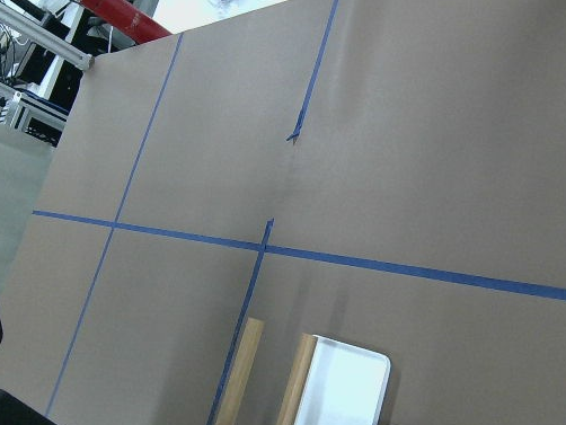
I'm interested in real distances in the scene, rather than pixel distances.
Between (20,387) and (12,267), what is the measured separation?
1.082 feet

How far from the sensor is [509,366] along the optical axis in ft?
1.410

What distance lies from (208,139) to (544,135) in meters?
0.535

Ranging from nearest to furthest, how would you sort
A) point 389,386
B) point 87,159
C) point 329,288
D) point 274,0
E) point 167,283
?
point 389,386, point 329,288, point 167,283, point 274,0, point 87,159

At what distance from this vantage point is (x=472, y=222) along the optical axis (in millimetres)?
498

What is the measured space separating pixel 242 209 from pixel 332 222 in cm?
16.9

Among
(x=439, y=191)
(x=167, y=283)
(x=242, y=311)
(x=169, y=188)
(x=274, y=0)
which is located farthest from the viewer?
(x=274, y=0)

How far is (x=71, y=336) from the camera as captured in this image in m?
0.948

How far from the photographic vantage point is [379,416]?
494 mm

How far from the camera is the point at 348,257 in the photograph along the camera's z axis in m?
0.586

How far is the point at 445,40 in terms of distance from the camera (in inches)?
23.55

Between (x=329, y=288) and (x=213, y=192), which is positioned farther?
(x=213, y=192)

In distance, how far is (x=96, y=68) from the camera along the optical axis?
4.270ft

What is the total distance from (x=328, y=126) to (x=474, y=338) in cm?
33.7

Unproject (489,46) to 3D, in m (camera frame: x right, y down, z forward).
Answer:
(0.222, -0.178, 0.554)

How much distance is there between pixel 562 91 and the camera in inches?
18.96

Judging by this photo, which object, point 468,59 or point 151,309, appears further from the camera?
point 151,309

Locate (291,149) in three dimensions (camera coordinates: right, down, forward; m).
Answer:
(0.012, -0.086, 0.717)

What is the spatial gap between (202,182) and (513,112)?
0.486 meters

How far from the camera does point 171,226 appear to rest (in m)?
0.852

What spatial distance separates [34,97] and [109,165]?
982 millimetres

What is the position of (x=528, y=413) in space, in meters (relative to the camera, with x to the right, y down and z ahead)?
(0.199, 0.163, 0.407)
